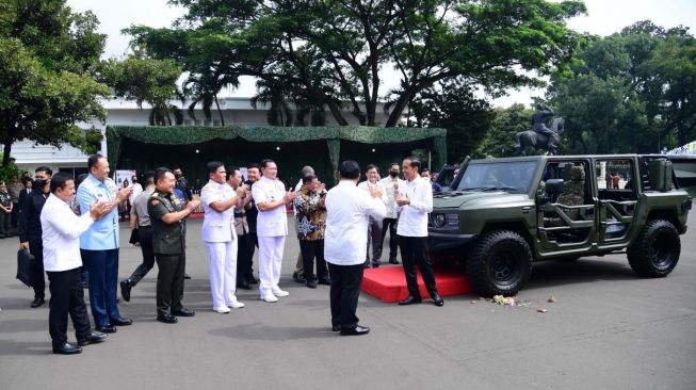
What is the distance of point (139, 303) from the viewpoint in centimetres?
657

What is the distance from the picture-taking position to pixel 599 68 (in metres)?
53.4

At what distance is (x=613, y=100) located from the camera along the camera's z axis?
144 feet

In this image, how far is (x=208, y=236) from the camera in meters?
5.92

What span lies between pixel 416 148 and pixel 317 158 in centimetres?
567

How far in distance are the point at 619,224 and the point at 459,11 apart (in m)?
19.1

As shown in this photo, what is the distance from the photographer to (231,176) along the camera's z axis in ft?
22.4

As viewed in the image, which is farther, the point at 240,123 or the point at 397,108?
the point at 240,123

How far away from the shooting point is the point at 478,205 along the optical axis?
6.15 metres

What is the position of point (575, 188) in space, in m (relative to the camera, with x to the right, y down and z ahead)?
(3.38, -0.10, 7.24)

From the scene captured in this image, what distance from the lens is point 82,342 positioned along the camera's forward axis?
4789 mm

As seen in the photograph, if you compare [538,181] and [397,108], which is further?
[397,108]

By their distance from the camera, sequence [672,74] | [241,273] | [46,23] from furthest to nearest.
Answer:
[672,74] > [46,23] > [241,273]

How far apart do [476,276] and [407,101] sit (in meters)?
23.6

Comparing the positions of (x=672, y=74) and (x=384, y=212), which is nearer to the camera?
(x=384, y=212)

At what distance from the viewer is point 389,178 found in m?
8.77

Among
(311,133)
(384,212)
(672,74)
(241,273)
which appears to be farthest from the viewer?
(672,74)

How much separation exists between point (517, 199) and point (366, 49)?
23132 mm

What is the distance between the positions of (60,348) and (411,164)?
14.0ft

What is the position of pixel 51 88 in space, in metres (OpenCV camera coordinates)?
(-9.03, -3.23, 14.84)

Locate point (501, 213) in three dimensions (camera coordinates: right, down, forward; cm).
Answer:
(196, 24, 620)

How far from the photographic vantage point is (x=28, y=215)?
6566 mm

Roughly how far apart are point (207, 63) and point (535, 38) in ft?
52.3
